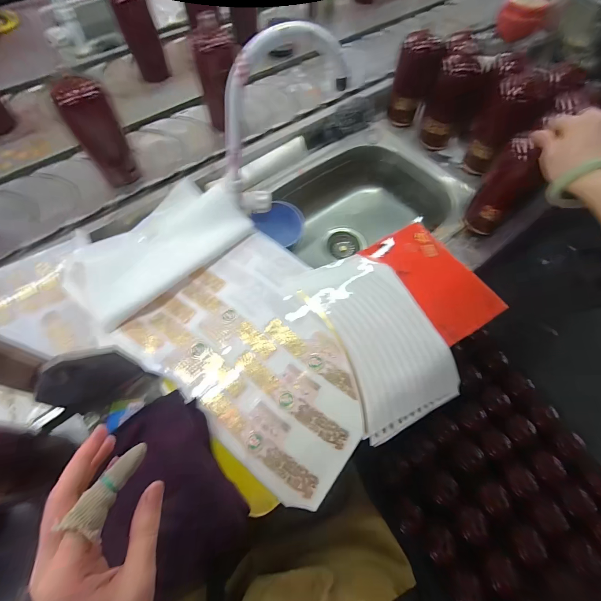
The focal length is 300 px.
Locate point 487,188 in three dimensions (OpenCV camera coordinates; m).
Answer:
(0.322, -0.192, 0.514)

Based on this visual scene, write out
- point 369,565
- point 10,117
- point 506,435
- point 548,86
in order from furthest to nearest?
point 506,435 > point 10,117 > point 548,86 > point 369,565

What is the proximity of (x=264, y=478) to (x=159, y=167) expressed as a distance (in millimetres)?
605

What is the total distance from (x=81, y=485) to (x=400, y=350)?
39.8 centimetres

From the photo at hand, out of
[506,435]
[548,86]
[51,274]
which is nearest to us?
[51,274]

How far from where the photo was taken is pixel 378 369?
1.433 feet

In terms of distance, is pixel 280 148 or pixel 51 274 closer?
pixel 51 274

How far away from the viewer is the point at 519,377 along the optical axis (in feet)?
2.94

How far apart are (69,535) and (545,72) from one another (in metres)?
0.93

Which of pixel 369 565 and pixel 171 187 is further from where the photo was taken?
pixel 171 187

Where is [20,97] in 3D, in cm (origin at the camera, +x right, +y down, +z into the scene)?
(-63.0, -45.6, 66.0)

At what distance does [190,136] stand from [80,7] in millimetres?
518

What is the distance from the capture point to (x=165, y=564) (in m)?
0.30

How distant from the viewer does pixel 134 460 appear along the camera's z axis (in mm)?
243

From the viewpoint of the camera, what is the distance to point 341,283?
0.50m

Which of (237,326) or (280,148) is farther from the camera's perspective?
(280,148)

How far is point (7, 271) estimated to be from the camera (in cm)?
47.8

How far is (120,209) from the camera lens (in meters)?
0.55

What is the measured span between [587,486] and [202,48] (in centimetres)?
139.8

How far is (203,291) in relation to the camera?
0.49 metres

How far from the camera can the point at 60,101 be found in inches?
18.02

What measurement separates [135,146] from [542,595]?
130.9 cm

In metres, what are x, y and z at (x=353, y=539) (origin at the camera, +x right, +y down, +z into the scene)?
(0.075, 0.343, 0.430)
